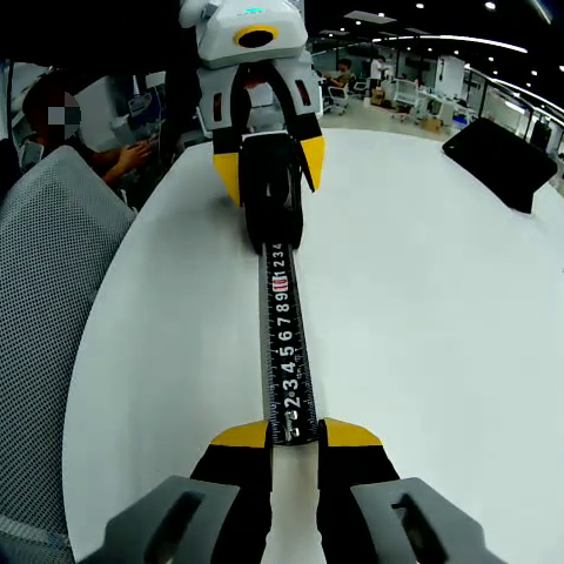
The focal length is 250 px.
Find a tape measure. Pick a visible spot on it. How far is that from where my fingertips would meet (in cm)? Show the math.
Where the fingertips would meet: at (305, 411), depth: about 12.5 cm
Tape measure: at (289, 381), depth: about 12.9 cm
Forward = object depth - fingertip depth = 12.9 - 12.5 = 0.4 cm
Right of the fingertips: about -0.8 cm
Down from the fingertips: about -1.7 cm
Total distance = sqrt(forward^2 + right^2 + down^2) = sqrt(0.4^2 + (-0.8)^2 + (-1.7)^2) = 1.9 cm
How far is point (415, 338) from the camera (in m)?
0.154
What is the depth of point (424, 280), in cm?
18.4
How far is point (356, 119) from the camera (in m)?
2.903
